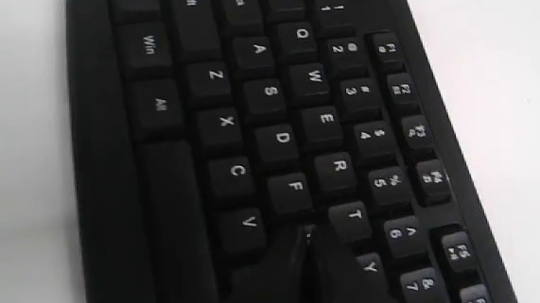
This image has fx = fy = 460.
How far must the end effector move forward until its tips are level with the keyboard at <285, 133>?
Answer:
About 6.4 centimeters.
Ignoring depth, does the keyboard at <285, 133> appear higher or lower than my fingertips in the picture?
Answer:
Higher.
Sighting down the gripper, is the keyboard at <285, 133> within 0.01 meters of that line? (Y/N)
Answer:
N.
